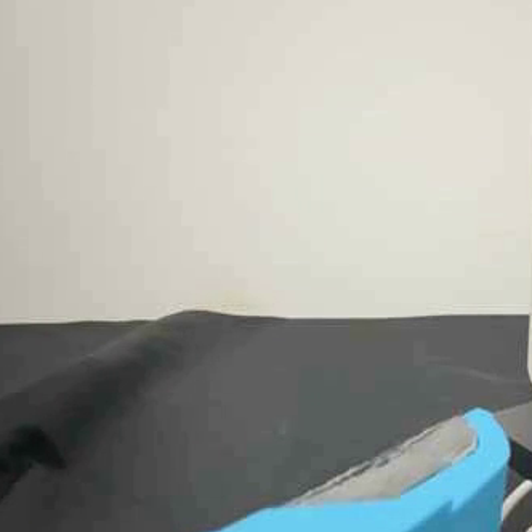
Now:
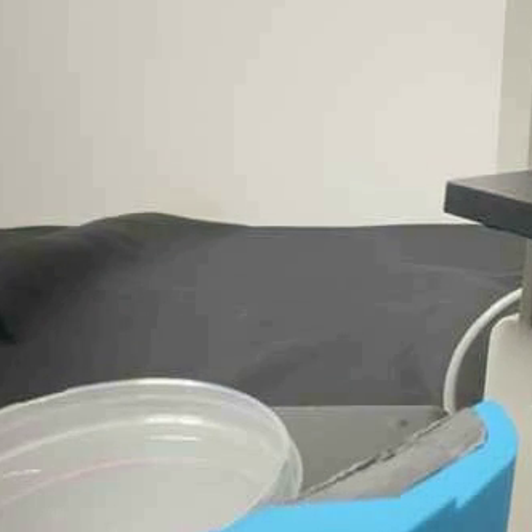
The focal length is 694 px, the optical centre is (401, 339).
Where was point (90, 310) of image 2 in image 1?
[136, 432]
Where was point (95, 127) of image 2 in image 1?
[145, 235]
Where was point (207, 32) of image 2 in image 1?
[253, 152]
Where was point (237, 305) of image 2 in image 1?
[276, 426]
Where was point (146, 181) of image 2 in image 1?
[191, 285]
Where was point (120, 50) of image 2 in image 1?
[172, 167]
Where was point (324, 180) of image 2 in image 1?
[360, 284]
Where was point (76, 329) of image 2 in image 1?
[123, 455]
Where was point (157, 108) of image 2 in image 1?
[204, 218]
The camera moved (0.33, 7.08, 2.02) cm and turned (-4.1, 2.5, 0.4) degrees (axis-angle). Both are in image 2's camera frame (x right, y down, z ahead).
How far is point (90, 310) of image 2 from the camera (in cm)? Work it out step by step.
Match in image 1: (136, 432)
Lens distortion: small
With the camera's turn undone = (136, 432) rotated by (4.1, -2.5, -0.4) degrees = (103, 385)
Parallax in y = 385 − 310 = 75 px
Pixels from centre = 385 − 339 = 46 px
Depth = (focal length × move down − pixels from centre × move ahead) / parallax = (694 × 7.08 − 46 × 2.02) / 75 = (4913.52 − 92.92) / 75 = 4820.6 / 75 = 64.3 cm
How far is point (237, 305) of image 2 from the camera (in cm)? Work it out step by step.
Match in image 1: (276, 426)
Lens distortion: small
With the camera's turn undone = (276, 426) rotated by (4.1, -2.5, -0.4) degrees = (246, 377)
Parallax in y = 377 − 305 = 72 px
Pixels from centre = 377 − 339 = 38 px
Depth = (focal length × move down − pixels from centre × move ahead) / parallax = (694 × 7.08 − 38 × 2.02) / 72 = (4913.52 − 76.76) / 72 = 4836.76 / 72 = 67.2 cm
